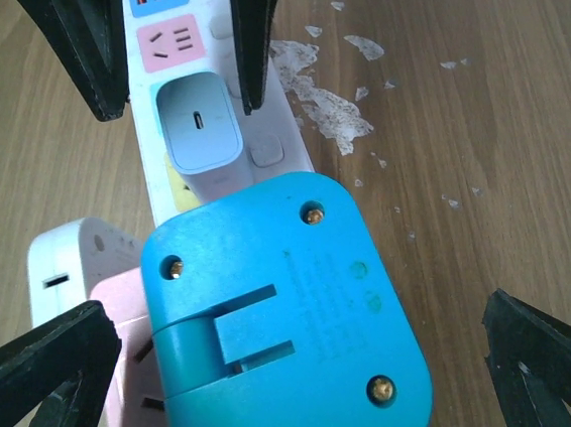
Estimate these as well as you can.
Which would be the incorrect pick if the instruction was 'take the one on the left in this view', the pink block at (169, 43) or the blue adapter?
Answer:
the blue adapter
Which appears later when sweeping across the photo from left to right, the blue adapter or the pink block at (169, 43)?
Answer:
the blue adapter
Would the pink block at (169, 43) lead if the pink block at (169, 43) and the blue adapter got reeled in toward the camera together?
Answer:
no
Would the pink block at (169, 43) need a longer hook than the blue adapter to pull it in to the camera?
Answer:
yes
